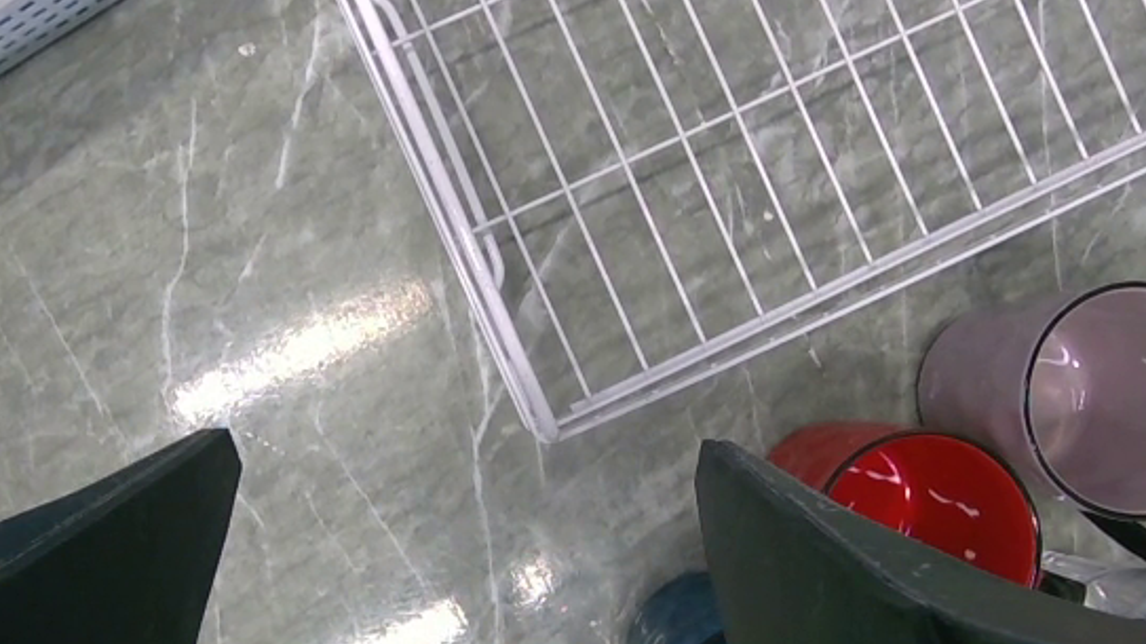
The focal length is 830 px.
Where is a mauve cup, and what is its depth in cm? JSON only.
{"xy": [1060, 381], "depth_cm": 39.3}
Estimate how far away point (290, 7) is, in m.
0.385
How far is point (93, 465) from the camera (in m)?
0.381
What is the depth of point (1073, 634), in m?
0.064
